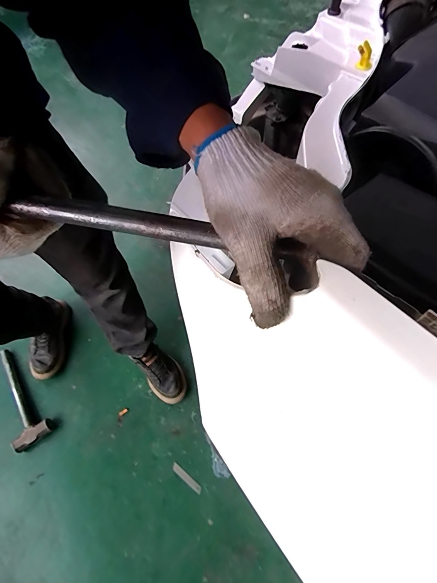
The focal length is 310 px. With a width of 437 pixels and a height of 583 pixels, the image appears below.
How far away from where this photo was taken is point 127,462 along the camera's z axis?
904 millimetres

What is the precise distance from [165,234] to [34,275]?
3.431 ft

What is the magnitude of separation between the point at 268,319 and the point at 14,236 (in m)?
0.197

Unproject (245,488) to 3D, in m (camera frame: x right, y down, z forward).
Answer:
(0.027, 0.200, 0.315)

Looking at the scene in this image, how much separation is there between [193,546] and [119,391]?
0.466m

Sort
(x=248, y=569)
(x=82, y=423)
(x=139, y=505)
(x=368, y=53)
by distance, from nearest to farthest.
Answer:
(x=368, y=53) → (x=248, y=569) → (x=139, y=505) → (x=82, y=423)

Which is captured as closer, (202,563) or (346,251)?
(346,251)

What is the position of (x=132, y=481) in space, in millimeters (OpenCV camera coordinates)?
(-244, 538, 880)

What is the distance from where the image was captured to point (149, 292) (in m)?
1.139

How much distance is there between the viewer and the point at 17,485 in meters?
0.878

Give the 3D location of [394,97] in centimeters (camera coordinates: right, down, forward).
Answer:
(22.4, -24.7, 39.6)

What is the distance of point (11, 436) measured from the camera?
94.2 cm

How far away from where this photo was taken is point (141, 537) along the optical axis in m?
0.822

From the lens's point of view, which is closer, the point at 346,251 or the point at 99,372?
the point at 346,251

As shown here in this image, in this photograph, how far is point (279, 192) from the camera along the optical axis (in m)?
0.194

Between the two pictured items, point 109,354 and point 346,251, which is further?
point 109,354

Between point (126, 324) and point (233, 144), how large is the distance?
2.224 ft

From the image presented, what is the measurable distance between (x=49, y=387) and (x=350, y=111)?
1.066 m

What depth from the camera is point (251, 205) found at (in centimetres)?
19.8

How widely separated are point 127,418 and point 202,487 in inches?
11.67

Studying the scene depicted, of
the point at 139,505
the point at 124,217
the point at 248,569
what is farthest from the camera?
the point at 139,505

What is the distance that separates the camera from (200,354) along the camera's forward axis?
0.378m

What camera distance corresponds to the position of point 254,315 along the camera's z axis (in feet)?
0.699
